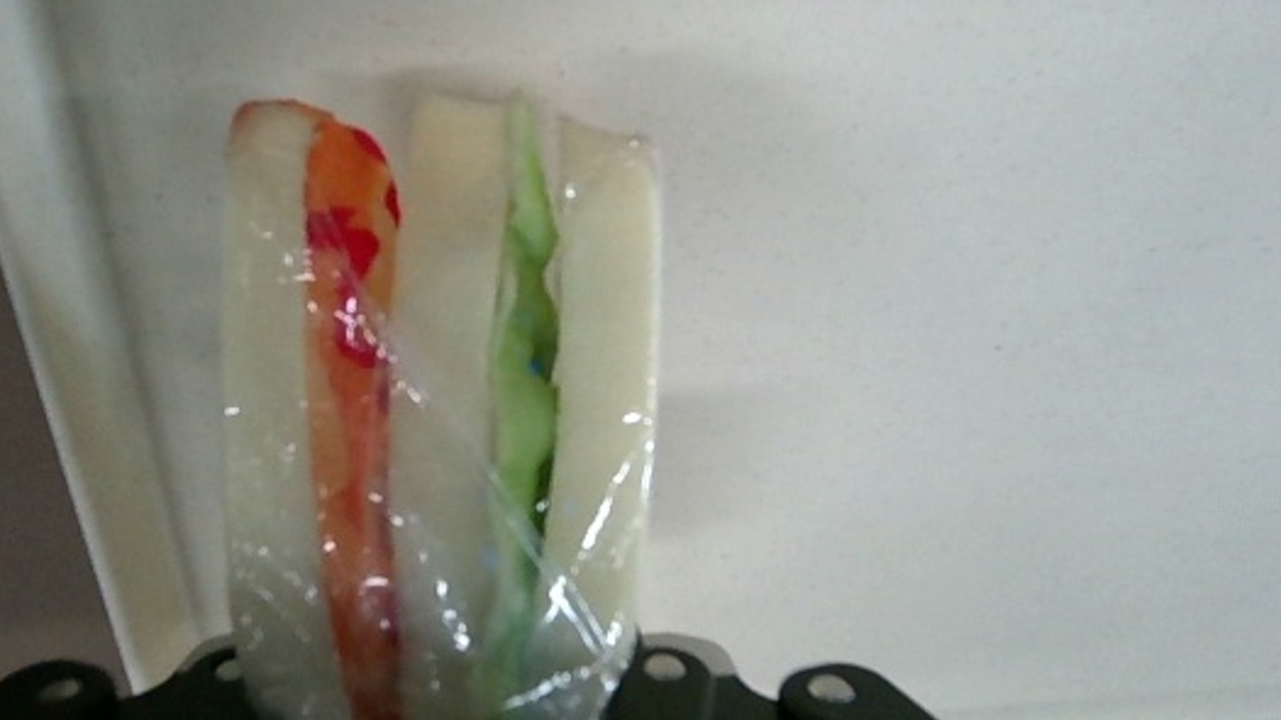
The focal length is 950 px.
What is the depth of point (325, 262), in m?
0.105
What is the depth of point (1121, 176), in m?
0.159
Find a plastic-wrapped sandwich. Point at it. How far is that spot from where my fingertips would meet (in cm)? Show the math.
Where the fingertips would meet: pixel (480, 587), depth ≈ 16.3 cm
Plastic-wrapped sandwich: pixel (442, 338), depth ≈ 10.7 cm
Ahead = object depth − fingertip depth = 10.7 − 16.3 = -5.6 cm
Right of the fingertips ≈ 0.0 cm
Down from the fingertips ≈ -4.6 cm
Total distance = √(ahead² + right² + down²) = √((-5.6)² + 0.0² + (-4.6)²) = 7.2 cm
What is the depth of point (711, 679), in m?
0.110
